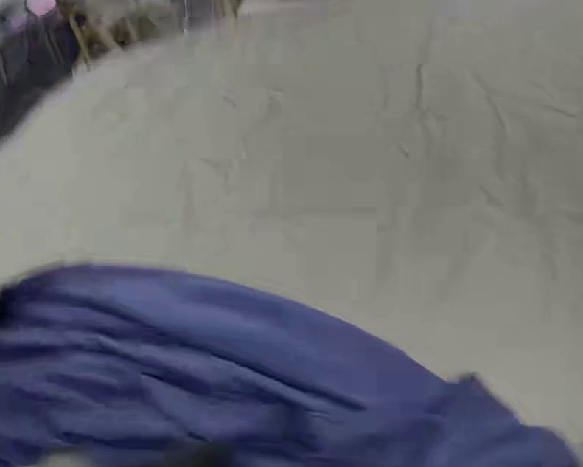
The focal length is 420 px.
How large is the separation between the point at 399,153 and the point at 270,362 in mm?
220

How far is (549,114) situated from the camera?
0.341m

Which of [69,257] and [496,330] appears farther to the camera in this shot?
[69,257]

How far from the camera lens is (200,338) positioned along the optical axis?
0.251 metres

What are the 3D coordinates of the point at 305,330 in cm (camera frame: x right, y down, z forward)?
(0.7, 5.5, 23.8)

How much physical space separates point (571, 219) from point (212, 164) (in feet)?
1.112

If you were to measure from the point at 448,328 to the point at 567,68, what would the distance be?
1.258 ft

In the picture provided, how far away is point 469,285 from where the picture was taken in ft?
0.798

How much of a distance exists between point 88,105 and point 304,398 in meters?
0.737

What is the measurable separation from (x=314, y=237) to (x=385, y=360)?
0.124m

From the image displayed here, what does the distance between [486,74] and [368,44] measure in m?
0.198

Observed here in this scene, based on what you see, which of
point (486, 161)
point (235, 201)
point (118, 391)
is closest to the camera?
point (118, 391)

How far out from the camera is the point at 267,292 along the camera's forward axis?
0.880 ft

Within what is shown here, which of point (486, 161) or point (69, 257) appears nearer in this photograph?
point (486, 161)

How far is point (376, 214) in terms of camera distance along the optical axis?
0.311 meters

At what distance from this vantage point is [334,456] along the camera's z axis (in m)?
0.175

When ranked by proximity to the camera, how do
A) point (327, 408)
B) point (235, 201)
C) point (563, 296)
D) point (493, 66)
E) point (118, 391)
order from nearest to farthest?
point (327, 408) < point (563, 296) < point (118, 391) < point (235, 201) < point (493, 66)

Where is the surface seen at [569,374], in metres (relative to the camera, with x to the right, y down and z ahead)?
(0.147, 0.078, 0.182)

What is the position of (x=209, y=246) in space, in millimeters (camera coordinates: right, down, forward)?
(-67, 10, 342)

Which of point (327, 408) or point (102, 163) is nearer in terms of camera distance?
point (327, 408)

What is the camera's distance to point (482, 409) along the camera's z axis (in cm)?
17.7

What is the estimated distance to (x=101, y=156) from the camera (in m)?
0.542

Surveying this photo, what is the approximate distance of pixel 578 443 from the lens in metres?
0.156
